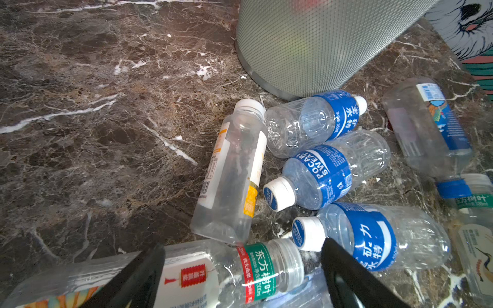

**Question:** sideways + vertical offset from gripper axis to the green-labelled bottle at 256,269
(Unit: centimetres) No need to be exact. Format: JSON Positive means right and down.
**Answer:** {"right_cm": 1, "down_cm": 6}

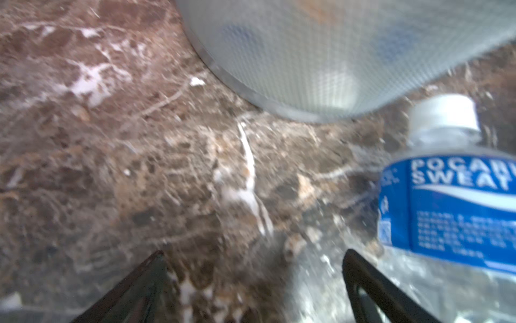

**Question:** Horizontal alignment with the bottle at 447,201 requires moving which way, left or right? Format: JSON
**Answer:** {"answer": "right"}

